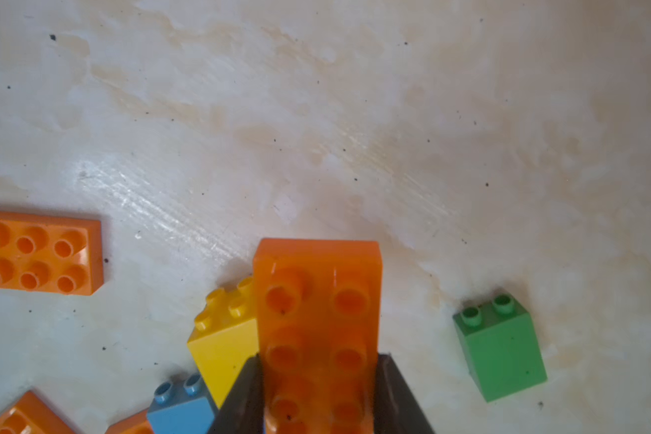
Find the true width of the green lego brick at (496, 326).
35 mm.
